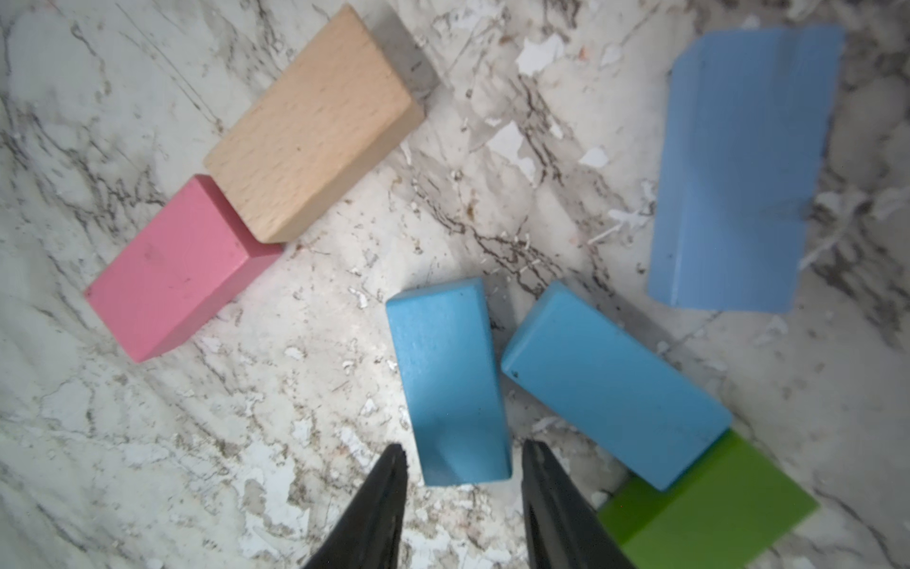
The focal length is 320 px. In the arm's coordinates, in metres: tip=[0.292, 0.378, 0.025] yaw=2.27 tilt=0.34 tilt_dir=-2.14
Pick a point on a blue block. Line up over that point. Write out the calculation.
Blue block: pixel (451, 379)
Where the gripper would land: (460, 457)
Error right in the picture ≈ -0.002 m
Error up in the picture ≈ 0.024 m
Picture right, in the arm's axes = (cos(yaw), sin(yaw)) = (cos(2.27), sin(2.27)) = (-0.644, 0.765)
Picture up, in the arm's axes = (-sin(yaw), cos(yaw)) = (-0.765, -0.644)
Move = error right × picture right + error up × picture up = -0.002 × (-0.644, 0.765) + 0.024 × (-0.765, -0.644) = (-0.017, -0.017) m
New position = tip + move = (0.292, 0.378) + (-0.017, -0.017) = (0.275, 0.361) m
Distance to move = √((-0.017)² + (-0.017)²) = 0.024 m
Lined up already (within 0.02 m)? 0.024 ≥ 0.02, so no
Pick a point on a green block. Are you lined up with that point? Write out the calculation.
Green block: pixel (708, 501)
Where the gripper would land: (460, 457)
Error right in the picture ≈ 0.070 m
Error up in the picture ≈ -0.005 m
Picture right, in the arm's axes = (cos(yaw), sin(yaw)) = (cos(2.27), sin(2.27)) = (-0.644, 0.765)
Picture up, in the arm's axes = (-sin(yaw), cos(yaw)) = (-0.765, -0.644)
Move = error right × picture right + error up × picture up = 0.070 × (-0.644, 0.765) + (-0.005) × (-0.765, -0.644) = (-0.041, 0.057) m
New position = tip + move = (0.292, 0.378) + (-0.041, 0.057) = (0.251, 0.435) m
Distance to move = √((-0.041)² + 0.057²) = 0.070 m
Lined up (within 0.02 m)? 0.070 ≥ 0.02, so no
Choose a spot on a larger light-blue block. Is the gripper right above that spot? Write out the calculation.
Larger light-blue block: pixel (739, 168)
Where the gripper would land: (460, 457)
Error right in the picture ≈ 0.067 m
Error up in the picture ≈ 0.078 m
Picture right, in the arm's axes = (cos(yaw), sin(yaw)) = (cos(2.27), sin(2.27)) = (-0.644, 0.765)
Picture up, in the arm's axes = (-sin(yaw), cos(yaw)) = (-0.765, -0.644)
Move = error right × picture right + error up × picture up = 0.067 × (-0.644, 0.765) + 0.078 × (-0.765, -0.644) = (-0.103, 0.001) m
New position = tip + move = (0.292, 0.378) + (-0.103, 0.001) = (0.189, 0.379) m
Distance to move = √((-0.103)² + 0.001²) = 0.103 m
Lined up (within 0.02 m)? 0.103 ≥ 0.02, so no
